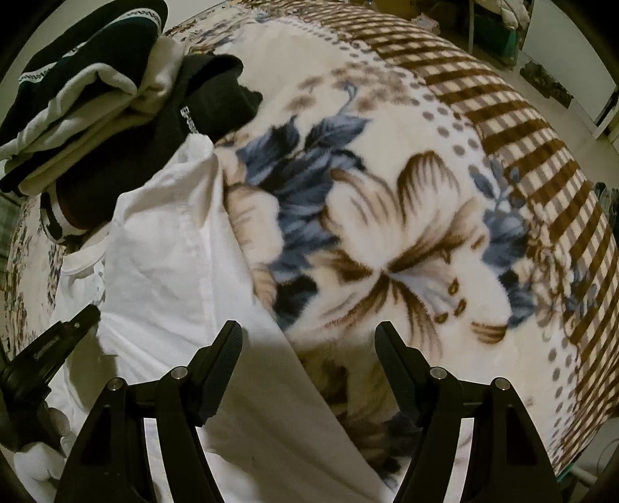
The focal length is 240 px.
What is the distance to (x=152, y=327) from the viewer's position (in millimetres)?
170

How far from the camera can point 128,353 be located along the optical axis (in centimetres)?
16.7

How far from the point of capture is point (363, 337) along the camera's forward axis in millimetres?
143

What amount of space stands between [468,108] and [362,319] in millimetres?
229

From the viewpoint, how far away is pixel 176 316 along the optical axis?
16.9 centimetres

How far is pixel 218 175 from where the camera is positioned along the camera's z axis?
0.603 feet

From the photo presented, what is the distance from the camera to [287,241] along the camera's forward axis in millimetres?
163

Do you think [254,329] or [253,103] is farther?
[253,103]

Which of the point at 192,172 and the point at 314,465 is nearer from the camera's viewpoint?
the point at 314,465

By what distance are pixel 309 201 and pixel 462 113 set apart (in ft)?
0.596

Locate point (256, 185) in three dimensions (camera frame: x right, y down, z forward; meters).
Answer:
(-0.038, -0.061, 0.178)

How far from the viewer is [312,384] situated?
14.3cm

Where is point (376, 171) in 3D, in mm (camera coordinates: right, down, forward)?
(53, -67, 161)

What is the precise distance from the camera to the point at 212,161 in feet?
0.573

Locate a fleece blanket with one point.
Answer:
(387, 232)

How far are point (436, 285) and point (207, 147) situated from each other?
0.676 ft

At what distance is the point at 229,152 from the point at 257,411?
0.702ft
